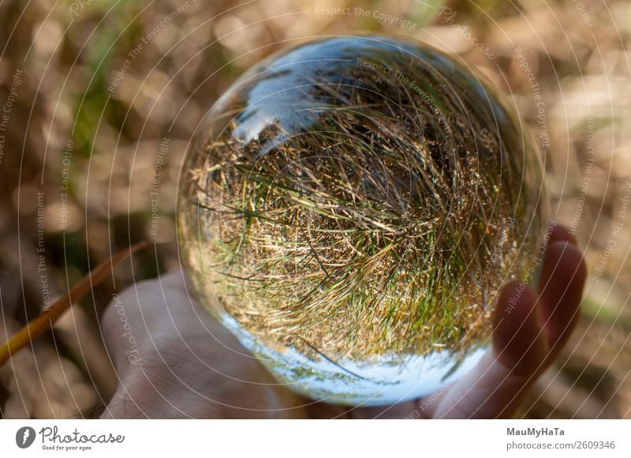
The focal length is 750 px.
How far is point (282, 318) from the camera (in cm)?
16.9
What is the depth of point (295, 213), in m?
0.162
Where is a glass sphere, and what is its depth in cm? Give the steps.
Pixel: (360, 216)
Opposite edges: (335, 399), (386, 39)
Size in the image = √((386 − 335)² + (399 − 39)²) = 364 px
True size ≈ 8.0 cm
Depth = focal length × true size ÷ size in the image = 750 × 8.0 ÷ 364 = 16.5 cm
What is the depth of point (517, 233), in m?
0.169
